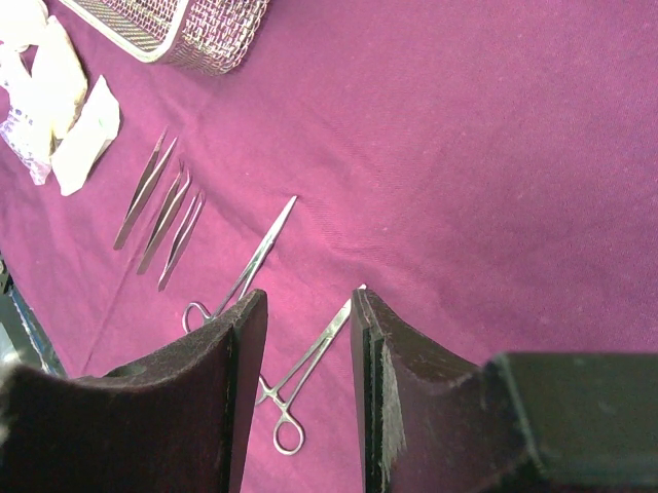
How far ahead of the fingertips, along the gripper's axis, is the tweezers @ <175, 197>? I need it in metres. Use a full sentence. Along the tool axis, the tweezers @ <175, 197> sits beyond the tool tip by 0.172 m.
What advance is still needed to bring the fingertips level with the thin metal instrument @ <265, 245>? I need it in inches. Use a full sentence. For the fingertips to be even with the thin metal instrument @ <265, 245>, the arm must advance 4.2 in.
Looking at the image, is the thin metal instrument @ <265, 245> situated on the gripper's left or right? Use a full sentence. The lateral correction needed for the thin metal instrument @ <265, 245> is to the left.
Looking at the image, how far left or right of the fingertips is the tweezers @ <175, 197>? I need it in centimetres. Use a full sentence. Relative to the jaws, the side-to-side position of the tweezers @ <175, 197> is 12.0 cm to the left.
